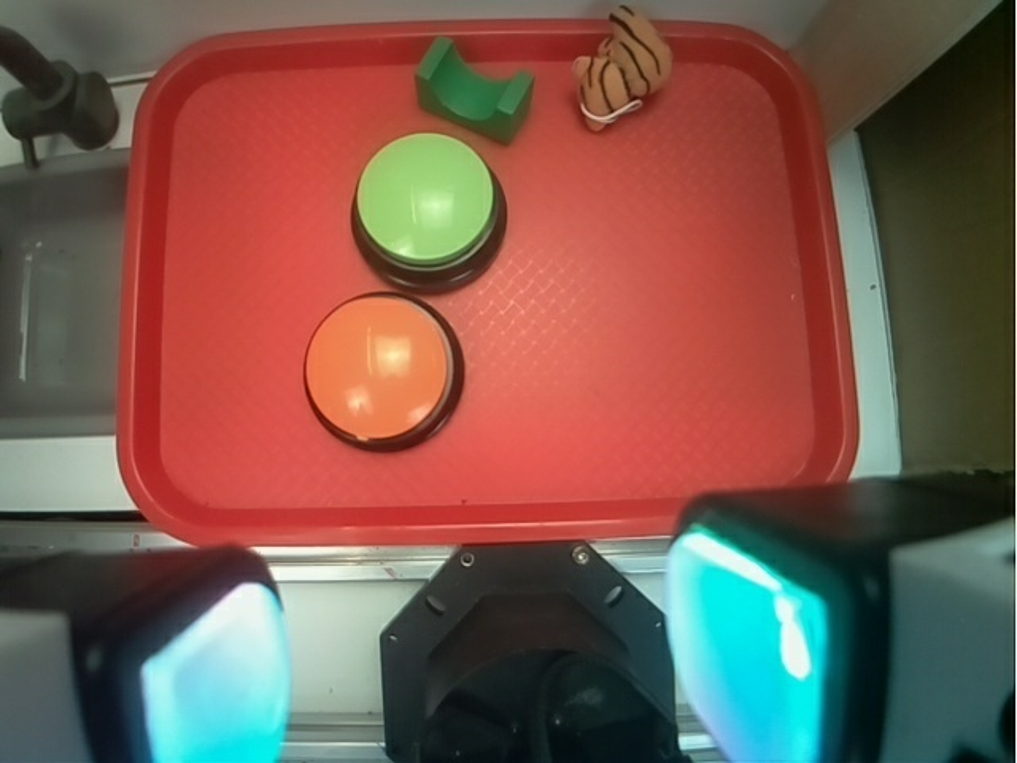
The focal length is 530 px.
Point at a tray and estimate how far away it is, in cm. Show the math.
Location: (668, 399)
Opposite edges: (125, 289), (843, 274)
Size in the image = √((843 − 125)² + (289 − 274)²) = 718 px
Physical size ≈ 40.5 cm
Distance from the camera = focal length × physical size ÷ size in the image = 530 × 40.5 ÷ 718 = 29.9 cm
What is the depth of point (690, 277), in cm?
30.0
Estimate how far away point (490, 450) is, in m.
0.29
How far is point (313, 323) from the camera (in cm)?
29.3
